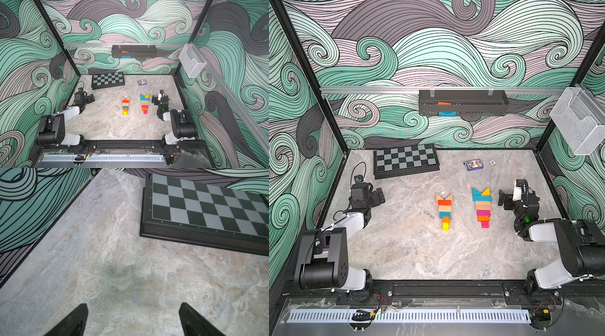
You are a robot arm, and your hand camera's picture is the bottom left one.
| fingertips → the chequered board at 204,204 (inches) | 11.0 |
